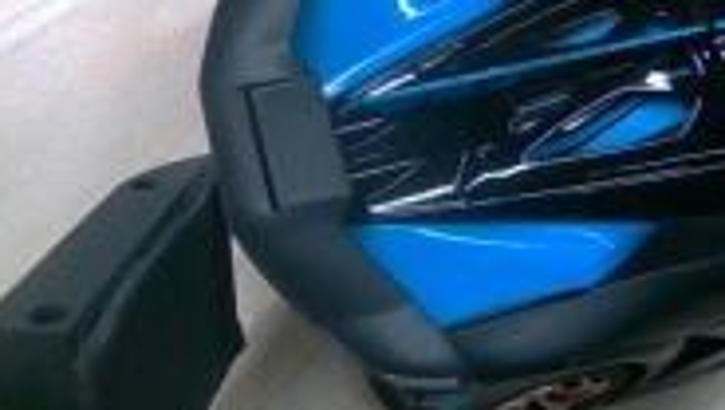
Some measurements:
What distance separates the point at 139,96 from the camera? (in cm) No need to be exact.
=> About 14 cm
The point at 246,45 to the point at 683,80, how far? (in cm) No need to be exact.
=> About 5 cm
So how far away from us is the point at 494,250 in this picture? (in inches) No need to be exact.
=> About 3 in
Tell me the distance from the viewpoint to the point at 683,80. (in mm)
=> About 92 mm
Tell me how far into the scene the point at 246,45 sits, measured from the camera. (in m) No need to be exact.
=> About 0.10 m
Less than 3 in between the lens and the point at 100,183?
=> No
